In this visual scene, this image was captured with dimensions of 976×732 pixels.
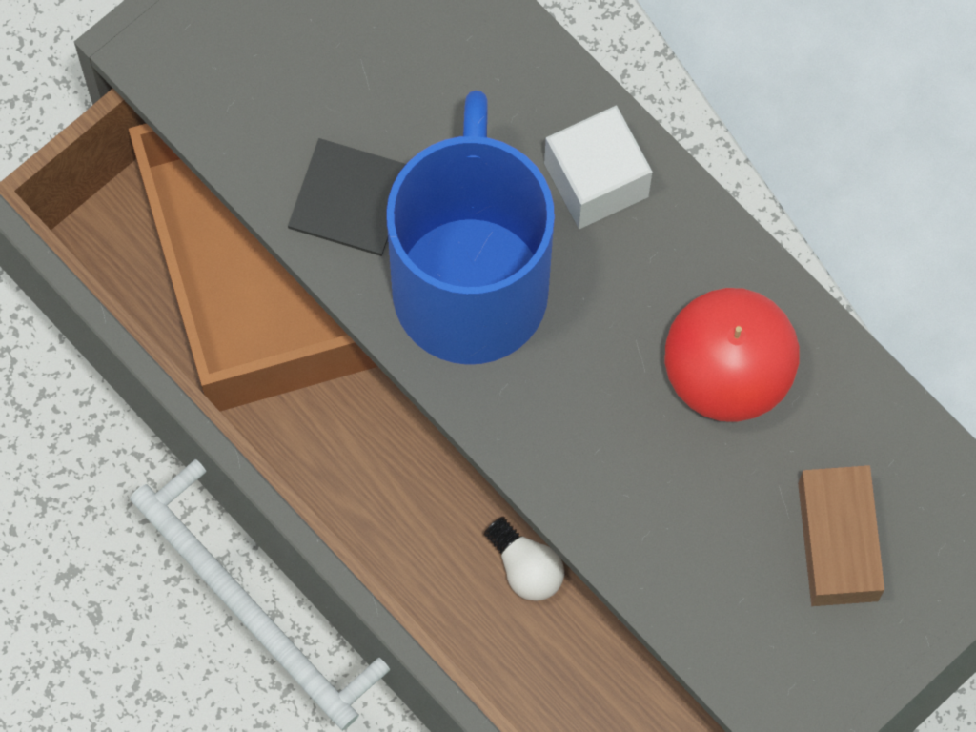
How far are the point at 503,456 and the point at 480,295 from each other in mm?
108

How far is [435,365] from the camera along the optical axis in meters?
1.474

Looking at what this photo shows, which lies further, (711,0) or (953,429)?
(711,0)

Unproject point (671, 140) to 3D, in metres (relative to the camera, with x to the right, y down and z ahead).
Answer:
(0.086, -0.105, 1.508)

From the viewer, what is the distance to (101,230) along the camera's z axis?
160.6 cm

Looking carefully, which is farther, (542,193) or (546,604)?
(546,604)

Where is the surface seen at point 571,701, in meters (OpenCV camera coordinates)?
(0.040, 0.160, 1.537)

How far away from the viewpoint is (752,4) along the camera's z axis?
2588mm

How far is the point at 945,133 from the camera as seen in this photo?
2556 millimetres

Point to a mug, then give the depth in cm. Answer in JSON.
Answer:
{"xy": [470, 240], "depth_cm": 148.8}

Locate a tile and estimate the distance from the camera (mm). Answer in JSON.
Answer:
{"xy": [346, 197], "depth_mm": 1494}

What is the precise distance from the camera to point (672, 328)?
1.443m

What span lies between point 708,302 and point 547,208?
94 millimetres

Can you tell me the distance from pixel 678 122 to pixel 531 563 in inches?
13.09

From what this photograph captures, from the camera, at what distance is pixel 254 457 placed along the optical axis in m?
1.493

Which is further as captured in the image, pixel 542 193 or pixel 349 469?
pixel 349 469

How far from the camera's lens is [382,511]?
5.132 feet

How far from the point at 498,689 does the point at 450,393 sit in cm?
15.9

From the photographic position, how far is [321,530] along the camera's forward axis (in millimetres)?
1483
